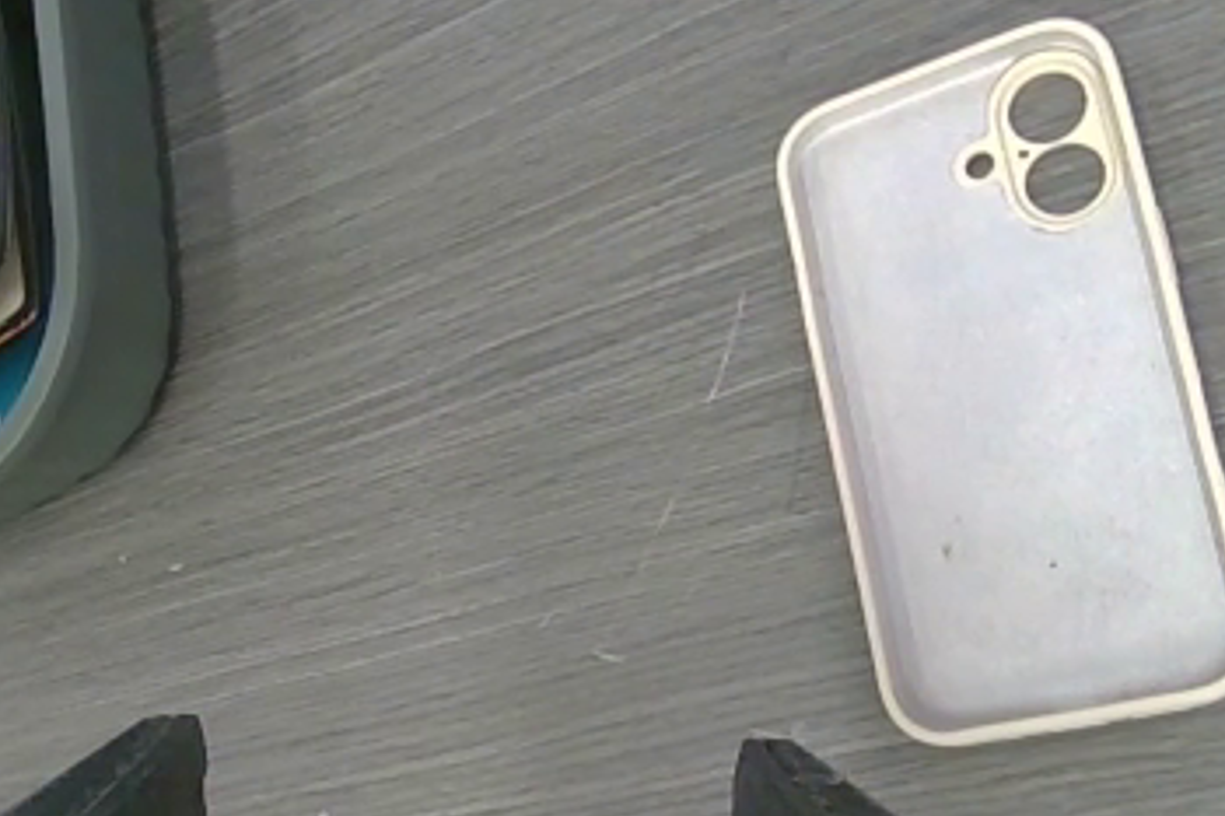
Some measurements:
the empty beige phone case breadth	7.6cm
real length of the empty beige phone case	15.5cm
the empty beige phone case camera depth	30.0cm
